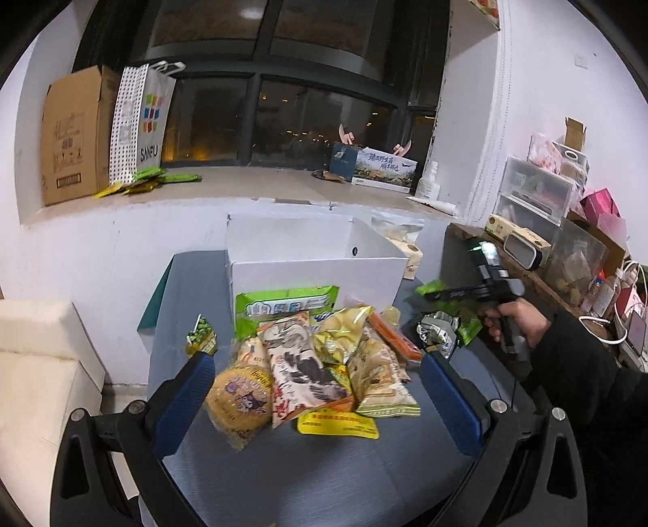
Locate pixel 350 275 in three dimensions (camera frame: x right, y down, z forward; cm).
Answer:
(4.5, -0.8, 36.3)

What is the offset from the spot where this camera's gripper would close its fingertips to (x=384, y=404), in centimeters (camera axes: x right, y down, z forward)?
(6.9, 9.6, 10.3)

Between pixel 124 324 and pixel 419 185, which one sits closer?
pixel 124 324

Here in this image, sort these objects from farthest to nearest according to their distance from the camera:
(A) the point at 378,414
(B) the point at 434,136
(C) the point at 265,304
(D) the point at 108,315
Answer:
1. (B) the point at 434,136
2. (D) the point at 108,315
3. (C) the point at 265,304
4. (A) the point at 378,414

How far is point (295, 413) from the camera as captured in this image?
0.208 meters

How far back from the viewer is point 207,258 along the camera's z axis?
51.2 cm

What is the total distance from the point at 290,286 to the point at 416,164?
3.129 ft

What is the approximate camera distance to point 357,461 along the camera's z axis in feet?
0.708

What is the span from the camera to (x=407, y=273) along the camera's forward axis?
22.44 inches

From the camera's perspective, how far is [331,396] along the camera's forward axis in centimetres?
20.7

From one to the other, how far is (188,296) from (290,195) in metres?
0.352

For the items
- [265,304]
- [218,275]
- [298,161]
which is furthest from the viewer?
[298,161]

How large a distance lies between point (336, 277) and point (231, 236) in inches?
9.43

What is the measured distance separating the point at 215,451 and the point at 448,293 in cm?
39.7

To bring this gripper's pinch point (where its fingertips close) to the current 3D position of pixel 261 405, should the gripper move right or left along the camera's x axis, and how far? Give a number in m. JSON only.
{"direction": "left", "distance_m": 0.062}

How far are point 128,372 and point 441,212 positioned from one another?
4.175 feet

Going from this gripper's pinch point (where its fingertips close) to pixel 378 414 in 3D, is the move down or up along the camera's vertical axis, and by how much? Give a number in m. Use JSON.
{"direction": "down", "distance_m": 0.107}

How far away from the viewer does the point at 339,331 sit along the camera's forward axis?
0.302 meters

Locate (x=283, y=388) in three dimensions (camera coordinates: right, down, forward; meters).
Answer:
(-0.034, 0.101, 0.217)

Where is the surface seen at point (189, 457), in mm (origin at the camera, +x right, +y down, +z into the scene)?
(-134, 182, 183)

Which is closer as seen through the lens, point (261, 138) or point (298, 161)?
point (261, 138)

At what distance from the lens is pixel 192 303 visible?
0.384 metres

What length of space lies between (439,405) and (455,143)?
1.017 m

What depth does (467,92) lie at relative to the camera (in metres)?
0.632

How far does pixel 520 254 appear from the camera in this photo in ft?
1.849

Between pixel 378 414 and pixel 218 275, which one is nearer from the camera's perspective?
pixel 378 414

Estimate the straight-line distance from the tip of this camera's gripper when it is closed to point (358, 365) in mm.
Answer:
188
